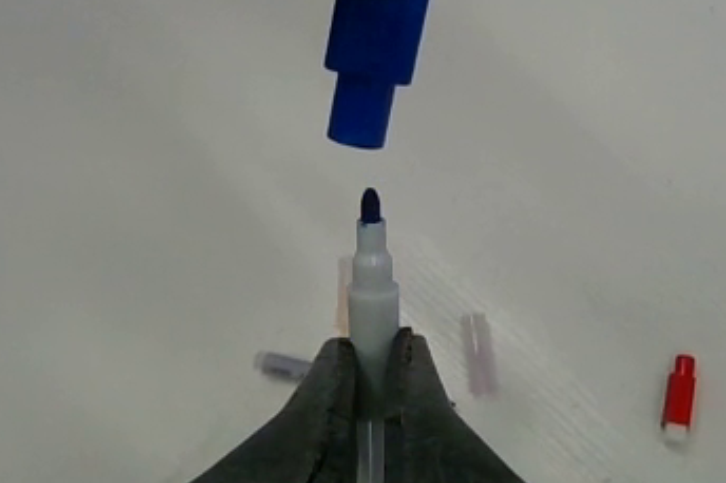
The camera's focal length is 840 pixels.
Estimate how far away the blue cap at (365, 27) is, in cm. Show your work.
True size ≈ 1.3 cm
Edges: (331, 21), (420, 39)
Size in pixels = √((420 − 331)² + (39 − 21)²) = 91 px
Distance = focal length × true size / size in pixels = 840 × 1.3 / 91 = 12.0 cm
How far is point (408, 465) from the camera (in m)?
0.088
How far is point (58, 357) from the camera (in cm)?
45.8
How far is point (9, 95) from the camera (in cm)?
54.9
